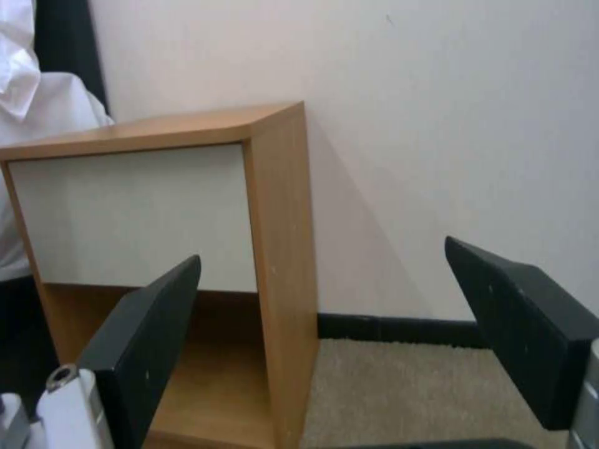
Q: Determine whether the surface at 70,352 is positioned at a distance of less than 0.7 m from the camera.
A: yes
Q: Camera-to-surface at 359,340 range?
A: Approximately 0.754 m.
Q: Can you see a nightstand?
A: yes
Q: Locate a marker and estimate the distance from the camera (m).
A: I can't answer that: there isn't a marker in the photo.
